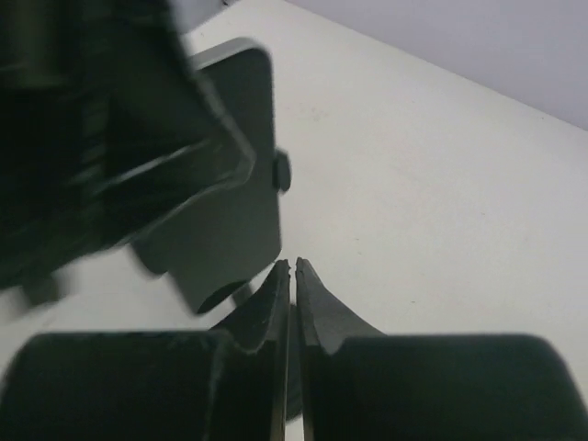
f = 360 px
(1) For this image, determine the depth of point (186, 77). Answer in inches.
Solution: 4.0
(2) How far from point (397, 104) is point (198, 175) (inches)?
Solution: 19.2
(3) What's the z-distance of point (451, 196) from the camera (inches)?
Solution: 18.2
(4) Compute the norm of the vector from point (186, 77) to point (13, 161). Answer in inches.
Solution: 2.0
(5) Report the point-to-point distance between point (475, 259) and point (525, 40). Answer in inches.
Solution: 13.6
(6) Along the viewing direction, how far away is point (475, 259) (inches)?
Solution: 16.4
